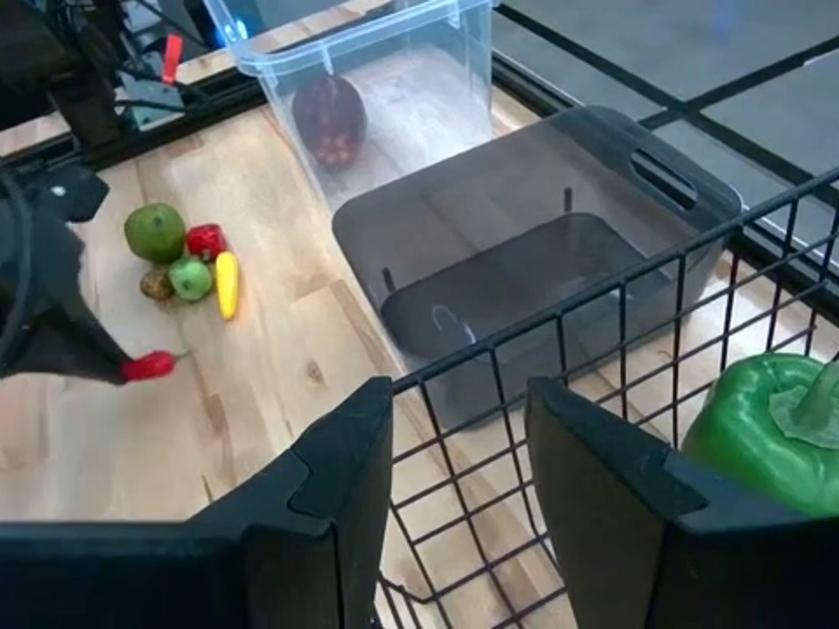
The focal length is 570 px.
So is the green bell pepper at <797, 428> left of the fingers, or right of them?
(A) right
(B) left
A

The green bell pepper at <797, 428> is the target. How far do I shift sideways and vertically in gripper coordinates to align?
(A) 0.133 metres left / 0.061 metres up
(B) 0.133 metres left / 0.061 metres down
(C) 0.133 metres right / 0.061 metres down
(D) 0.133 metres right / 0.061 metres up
C

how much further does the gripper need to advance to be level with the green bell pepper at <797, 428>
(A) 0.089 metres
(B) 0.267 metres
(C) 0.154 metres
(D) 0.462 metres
A

